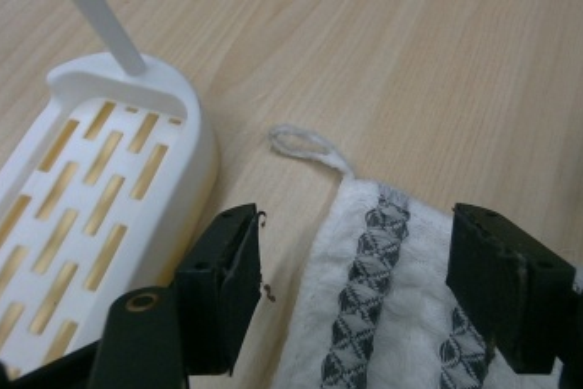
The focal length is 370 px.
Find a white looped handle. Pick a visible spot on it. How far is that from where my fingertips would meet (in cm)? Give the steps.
Where the fingertips would meet: pixel (357, 227), depth ≈ 11.4 cm
White looped handle: pixel (330, 156), depth ≈ 13.9 cm
Ahead = object depth − fingertip depth = 13.9 − 11.4 = 2.5 cm
Right of the fingertips ≈ -0.8 cm
Down from the fingertips ≈ -2.5 cm
Distance = √(ahead² + right² + down²) = √(2.5² + (-0.8)² + (-2.5)²) = 3.6 cm
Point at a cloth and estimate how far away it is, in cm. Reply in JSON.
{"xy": [384, 347], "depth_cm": 11.6}
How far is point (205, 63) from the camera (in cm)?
15.9
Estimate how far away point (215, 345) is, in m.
0.07
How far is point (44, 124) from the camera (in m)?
0.13
